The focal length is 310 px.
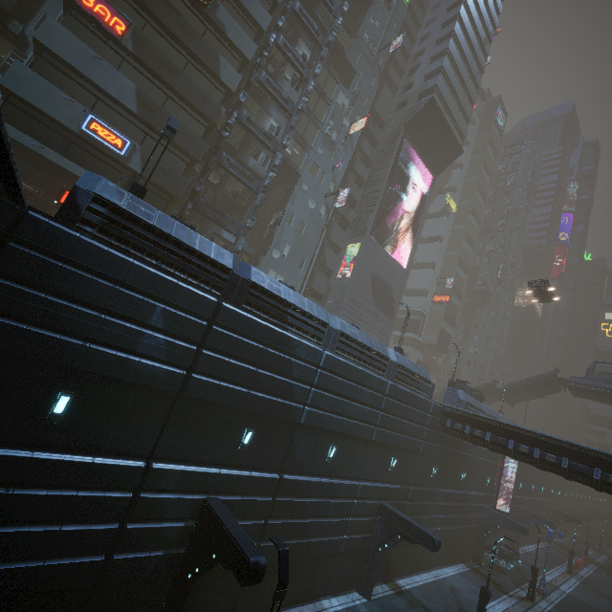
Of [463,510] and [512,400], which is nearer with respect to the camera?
[463,510]

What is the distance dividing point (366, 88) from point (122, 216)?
35531mm

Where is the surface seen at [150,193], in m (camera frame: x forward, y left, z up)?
(18.88, 9.58, 6.93)

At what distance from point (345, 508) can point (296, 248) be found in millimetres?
21262

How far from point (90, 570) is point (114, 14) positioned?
2571 cm

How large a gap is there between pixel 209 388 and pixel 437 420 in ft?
60.7

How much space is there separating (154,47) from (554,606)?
166 feet

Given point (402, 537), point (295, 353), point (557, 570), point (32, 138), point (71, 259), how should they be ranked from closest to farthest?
point (71, 259)
point (295, 353)
point (32, 138)
point (402, 537)
point (557, 570)

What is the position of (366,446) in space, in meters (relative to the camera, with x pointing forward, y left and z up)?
(18.00, -3.57, -8.24)

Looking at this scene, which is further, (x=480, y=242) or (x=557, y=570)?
(x=480, y=242)

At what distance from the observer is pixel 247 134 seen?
84.3ft

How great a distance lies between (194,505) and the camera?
1132 cm

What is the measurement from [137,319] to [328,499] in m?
13.2

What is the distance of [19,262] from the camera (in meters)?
8.01

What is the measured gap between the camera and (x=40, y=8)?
56.6 feet

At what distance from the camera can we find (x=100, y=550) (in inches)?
373

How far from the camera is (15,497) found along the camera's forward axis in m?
8.18

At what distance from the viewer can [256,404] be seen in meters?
12.8

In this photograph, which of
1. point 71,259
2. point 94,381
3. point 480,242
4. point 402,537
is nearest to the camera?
point 71,259

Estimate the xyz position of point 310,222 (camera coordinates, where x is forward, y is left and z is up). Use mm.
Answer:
(30516, -429, 8344)

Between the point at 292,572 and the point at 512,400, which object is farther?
the point at 512,400

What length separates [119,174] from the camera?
58.3 feet

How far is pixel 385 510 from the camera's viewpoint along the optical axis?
1844 centimetres
